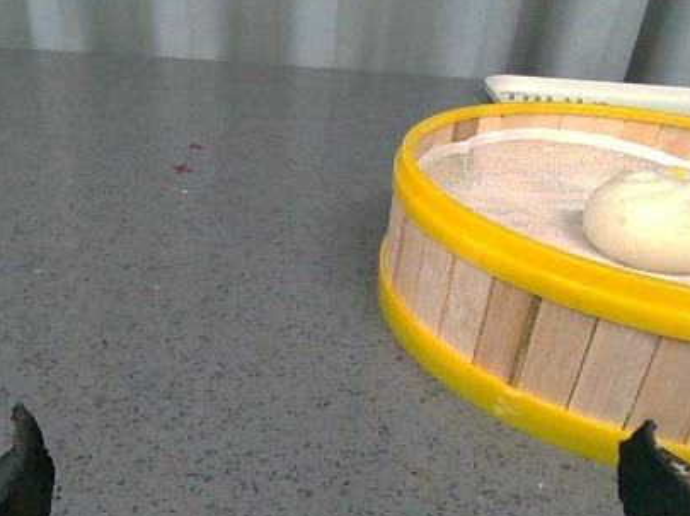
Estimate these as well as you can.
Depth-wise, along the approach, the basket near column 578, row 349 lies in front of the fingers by 10.5 centimeters.
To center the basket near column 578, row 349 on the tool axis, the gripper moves 9.1 centimeters to the right and 4.8 centimeters down.
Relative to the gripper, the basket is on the right.
